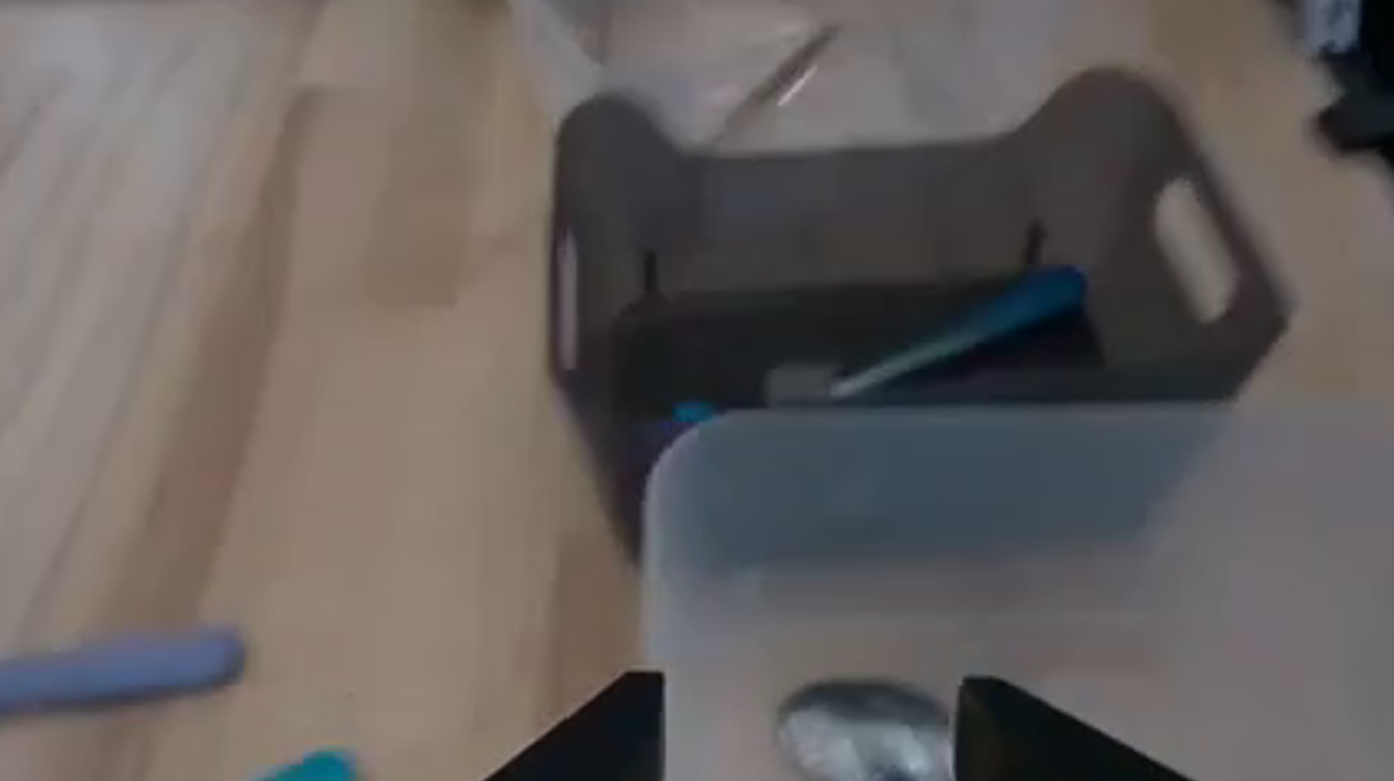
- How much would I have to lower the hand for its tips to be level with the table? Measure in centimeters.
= 18.0
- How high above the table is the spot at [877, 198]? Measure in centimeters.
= 4.0
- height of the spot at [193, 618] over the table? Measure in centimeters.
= 0.0
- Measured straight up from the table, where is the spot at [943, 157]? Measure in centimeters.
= 5.5
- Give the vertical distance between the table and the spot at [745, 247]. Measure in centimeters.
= 2.3
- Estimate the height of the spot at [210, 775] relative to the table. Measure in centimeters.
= 0.0
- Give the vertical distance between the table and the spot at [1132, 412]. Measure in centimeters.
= 6.7
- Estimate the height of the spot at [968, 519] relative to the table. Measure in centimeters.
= 2.3
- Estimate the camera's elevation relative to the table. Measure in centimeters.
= 28.1
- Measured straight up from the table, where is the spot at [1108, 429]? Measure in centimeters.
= 6.1
